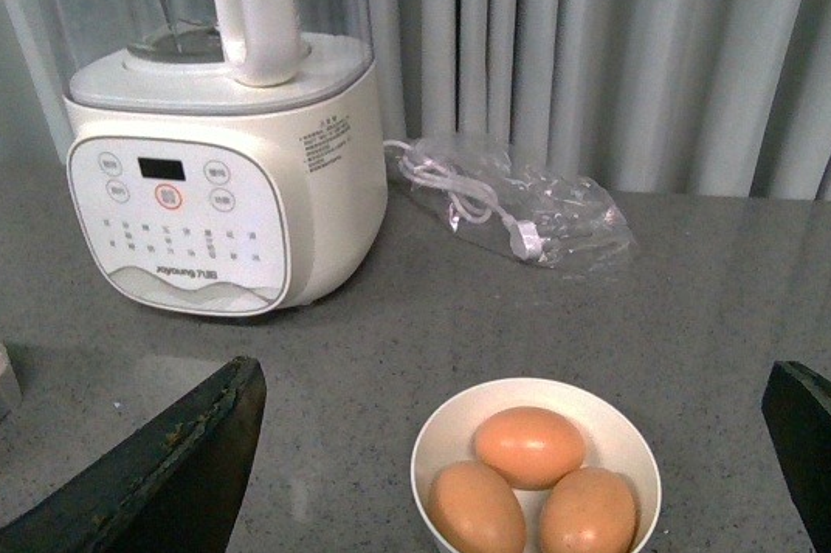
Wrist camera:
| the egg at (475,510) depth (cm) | 28.3 |
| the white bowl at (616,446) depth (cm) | 32.0 |
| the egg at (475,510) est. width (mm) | 51 |
